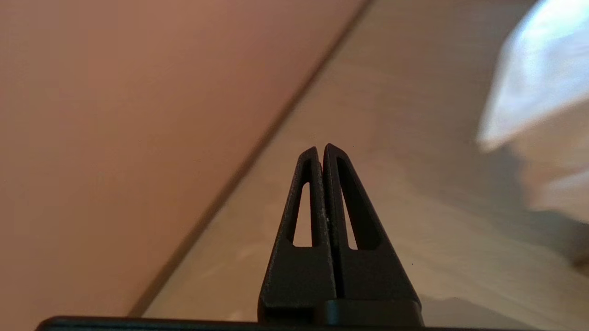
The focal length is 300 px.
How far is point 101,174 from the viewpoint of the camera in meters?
0.584

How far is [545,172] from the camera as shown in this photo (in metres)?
0.383

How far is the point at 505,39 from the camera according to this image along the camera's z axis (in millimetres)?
1081

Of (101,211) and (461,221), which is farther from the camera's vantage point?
(461,221)

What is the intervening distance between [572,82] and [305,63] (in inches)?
34.91

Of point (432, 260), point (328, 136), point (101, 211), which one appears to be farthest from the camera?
point (328, 136)

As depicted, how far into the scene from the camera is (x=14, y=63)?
0.417 m

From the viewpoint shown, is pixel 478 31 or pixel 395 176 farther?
pixel 478 31

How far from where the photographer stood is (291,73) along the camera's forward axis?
1.052 meters

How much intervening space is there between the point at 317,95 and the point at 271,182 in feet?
1.268

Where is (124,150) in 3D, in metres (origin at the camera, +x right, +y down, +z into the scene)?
(-0.352, -0.038, 0.609)

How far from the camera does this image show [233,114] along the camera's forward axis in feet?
2.835

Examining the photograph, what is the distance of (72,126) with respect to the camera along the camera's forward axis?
1.670ft

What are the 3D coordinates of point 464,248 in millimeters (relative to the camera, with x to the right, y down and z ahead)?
(423, 198, 748)

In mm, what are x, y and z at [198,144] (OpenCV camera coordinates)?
(-257, -66, 788)

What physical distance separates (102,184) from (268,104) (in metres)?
0.558

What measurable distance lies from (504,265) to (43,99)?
98.5cm

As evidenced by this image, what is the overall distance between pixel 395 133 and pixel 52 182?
88.2 centimetres

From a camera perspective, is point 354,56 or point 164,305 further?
point 354,56

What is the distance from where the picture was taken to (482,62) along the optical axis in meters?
1.050

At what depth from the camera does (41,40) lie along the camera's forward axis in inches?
17.11

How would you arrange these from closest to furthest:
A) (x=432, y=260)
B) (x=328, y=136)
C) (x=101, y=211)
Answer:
(x=101, y=211) → (x=432, y=260) → (x=328, y=136)

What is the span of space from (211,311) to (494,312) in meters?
0.706
